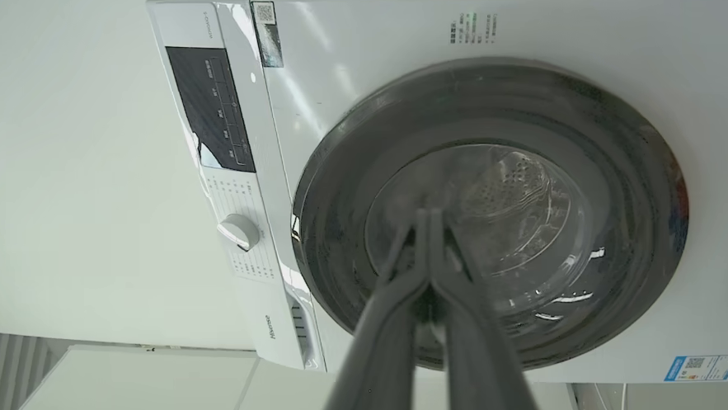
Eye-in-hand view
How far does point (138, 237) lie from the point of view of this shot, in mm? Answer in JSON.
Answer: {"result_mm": 1400}
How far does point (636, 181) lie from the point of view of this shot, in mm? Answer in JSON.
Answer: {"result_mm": 405}
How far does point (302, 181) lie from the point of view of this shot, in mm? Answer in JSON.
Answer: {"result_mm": 482}
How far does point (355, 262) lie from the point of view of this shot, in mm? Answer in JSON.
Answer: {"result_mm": 565}
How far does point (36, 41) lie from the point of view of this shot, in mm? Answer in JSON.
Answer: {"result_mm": 1098}
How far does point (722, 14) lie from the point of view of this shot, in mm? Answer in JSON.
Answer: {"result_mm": 343}
